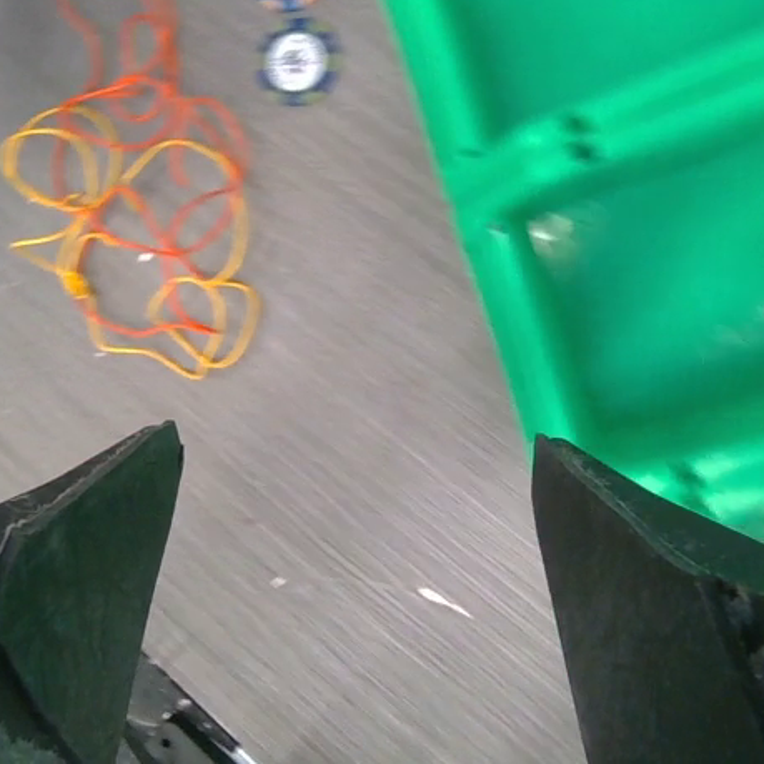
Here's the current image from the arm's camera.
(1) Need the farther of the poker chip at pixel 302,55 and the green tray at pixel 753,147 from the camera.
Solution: The poker chip
